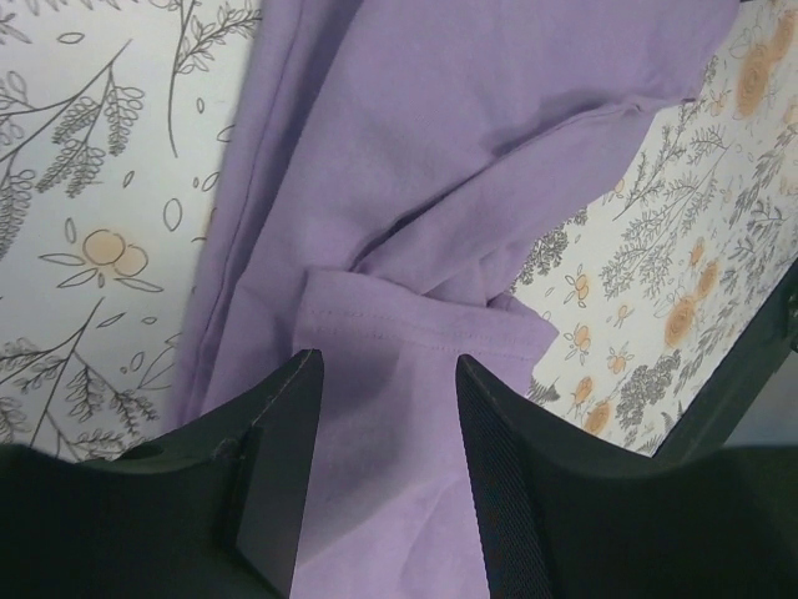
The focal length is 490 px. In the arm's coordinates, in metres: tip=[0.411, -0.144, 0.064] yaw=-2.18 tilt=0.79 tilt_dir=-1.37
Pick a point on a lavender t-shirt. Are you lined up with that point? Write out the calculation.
Lavender t-shirt: at (417, 136)
Going straight down, the gripper lands at: (349, 340)
Offset right in the image ≈ 0.031 m
Offset up in the image ≈ 0.066 m
Image right, in the arm's axes = (cos(yaw), sin(yaw)) = (cos(-2.18), sin(-2.18)) = (-0.572, -0.820)
Image up, in the arm's axes = (-sin(yaw), cos(yaw)) = (0.820, -0.572)
Move = offset right × image right + offset up × image up = 0.031 × (-0.572, -0.820) + 0.066 × (0.820, -0.572) = (0.036, -0.063) m
Target = tip + move = (0.411, -0.144) + (0.036, -0.063) = (0.447, -0.207) m
Distance to move = √(0.036² + (-0.063)²) = 0.073 m
Lined up (within 0.02 m)? 0.073 ≥ 0.02, so no
